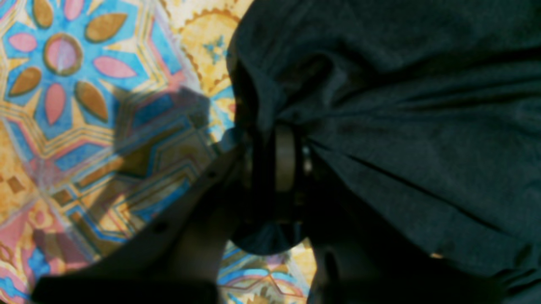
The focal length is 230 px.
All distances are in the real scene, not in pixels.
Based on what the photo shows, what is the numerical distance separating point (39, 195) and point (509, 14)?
0.25 meters

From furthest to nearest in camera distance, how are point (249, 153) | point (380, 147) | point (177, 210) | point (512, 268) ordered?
point (512, 268) → point (380, 147) → point (249, 153) → point (177, 210)

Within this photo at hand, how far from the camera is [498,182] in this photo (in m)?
0.14

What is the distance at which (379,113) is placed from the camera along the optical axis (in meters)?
0.12

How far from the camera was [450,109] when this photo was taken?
123mm

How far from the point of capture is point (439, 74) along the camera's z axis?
0.383ft

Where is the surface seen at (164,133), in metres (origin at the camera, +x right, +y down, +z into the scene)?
(-0.053, -0.010, 0.110)

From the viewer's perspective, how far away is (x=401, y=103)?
118mm

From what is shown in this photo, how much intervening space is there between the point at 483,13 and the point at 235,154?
0.461ft

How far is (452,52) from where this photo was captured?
0.12m

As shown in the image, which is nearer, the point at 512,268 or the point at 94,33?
the point at 94,33

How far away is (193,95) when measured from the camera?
109 millimetres

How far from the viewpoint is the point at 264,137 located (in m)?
0.10

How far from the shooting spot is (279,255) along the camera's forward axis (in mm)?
135

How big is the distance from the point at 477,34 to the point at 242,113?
12.3 centimetres

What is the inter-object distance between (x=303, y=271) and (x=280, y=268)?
0.049 ft

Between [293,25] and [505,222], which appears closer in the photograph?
[293,25]

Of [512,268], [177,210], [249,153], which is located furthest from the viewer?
[512,268]

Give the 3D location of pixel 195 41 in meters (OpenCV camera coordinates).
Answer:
(-0.036, -0.051, 0.103)

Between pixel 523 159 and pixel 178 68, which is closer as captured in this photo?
pixel 178 68

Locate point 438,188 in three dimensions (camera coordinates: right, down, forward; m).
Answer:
(0.092, 0.020, 0.129)

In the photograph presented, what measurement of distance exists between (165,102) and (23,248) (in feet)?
0.35

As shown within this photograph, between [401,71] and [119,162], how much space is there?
0.477ft
